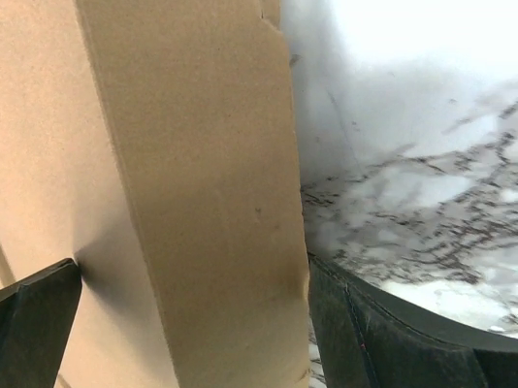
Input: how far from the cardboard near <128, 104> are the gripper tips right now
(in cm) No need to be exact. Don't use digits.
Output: eight centimetres
